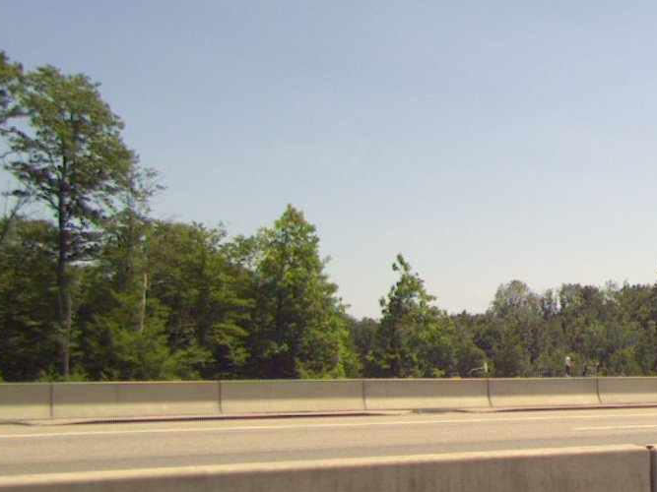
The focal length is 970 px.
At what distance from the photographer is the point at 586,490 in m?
4.59

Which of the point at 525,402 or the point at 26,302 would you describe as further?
the point at 26,302

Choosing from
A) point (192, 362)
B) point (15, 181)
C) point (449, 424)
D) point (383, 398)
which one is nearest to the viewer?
point (449, 424)

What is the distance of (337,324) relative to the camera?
65.0m

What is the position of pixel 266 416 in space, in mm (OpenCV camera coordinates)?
(-391, 1102, 6695)

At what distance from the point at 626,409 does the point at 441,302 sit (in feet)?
126

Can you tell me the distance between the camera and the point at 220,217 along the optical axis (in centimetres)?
5931

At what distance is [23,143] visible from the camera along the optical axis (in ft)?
177

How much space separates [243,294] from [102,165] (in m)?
11.5

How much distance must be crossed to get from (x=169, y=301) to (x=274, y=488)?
58.1 meters

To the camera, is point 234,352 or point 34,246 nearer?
point 234,352

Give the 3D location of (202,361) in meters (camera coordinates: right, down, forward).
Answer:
(-7.05, 6.60, 59.38)

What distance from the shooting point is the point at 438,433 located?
1567 cm

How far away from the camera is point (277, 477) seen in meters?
4.17

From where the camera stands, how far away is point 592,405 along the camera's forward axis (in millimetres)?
23622

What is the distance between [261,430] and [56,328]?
5029 cm

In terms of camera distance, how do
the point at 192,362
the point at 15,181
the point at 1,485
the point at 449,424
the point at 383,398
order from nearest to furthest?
the point at 1,485 → the point at 449,424 → the point at 383,398 → the point at 15,181 → the point at 192,362

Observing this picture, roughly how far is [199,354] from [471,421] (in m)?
38.4

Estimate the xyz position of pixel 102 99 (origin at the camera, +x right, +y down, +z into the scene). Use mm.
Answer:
(-11791, -7492, 58052)

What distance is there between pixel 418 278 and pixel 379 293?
2553 millimetres

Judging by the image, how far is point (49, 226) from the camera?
210ft

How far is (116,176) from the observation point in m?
61.5

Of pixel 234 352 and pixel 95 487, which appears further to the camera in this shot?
pixel 234 352
